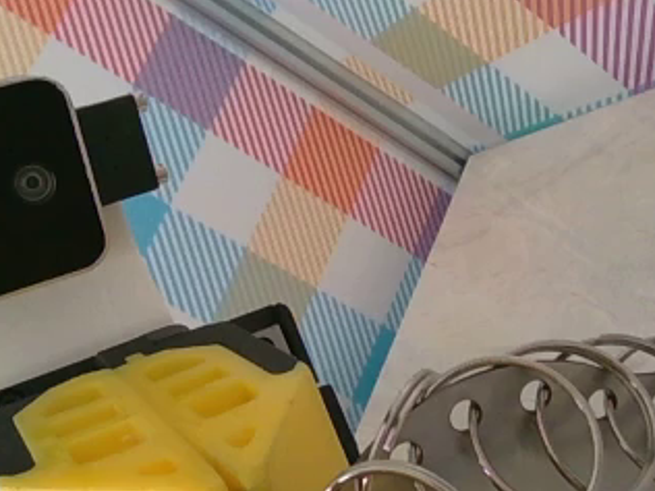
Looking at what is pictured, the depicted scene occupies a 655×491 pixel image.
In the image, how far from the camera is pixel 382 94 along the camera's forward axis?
0.877 meters

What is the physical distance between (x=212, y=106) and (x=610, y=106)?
37.8 centimetres

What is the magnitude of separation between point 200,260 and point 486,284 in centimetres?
27.7

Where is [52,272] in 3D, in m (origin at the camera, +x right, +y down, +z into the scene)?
(-0.058, 0.006, 0.171)

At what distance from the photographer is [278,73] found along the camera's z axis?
85.8 cm

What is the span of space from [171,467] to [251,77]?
773 millimetres

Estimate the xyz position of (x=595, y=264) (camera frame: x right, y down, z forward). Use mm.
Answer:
(196, 14, 603)

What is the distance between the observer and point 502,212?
758mm

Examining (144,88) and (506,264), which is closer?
(506,264)

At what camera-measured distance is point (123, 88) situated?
0.789 meters

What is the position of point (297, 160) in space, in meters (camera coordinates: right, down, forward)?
(-0.032, -0.089, 0.861)

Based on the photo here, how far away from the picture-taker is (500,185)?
78.8cm

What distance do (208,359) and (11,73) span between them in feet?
2.227

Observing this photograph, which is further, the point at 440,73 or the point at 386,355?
the point at 386,355

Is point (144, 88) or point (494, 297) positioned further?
point (144, 88)

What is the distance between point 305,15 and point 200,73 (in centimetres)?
12.1

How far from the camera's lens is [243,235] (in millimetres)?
822

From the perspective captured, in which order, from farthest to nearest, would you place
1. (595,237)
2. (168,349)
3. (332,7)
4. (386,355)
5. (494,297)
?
1. (386,355)
2. (332,7)
3. (494,297)
4. (595,237)
5. (168,349)

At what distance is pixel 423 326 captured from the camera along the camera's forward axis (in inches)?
30.36

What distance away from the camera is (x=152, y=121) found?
0.796 meters

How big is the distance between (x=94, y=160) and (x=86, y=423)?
64mm

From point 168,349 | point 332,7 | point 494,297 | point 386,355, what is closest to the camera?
point 168,349

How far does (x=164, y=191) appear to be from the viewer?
793mm
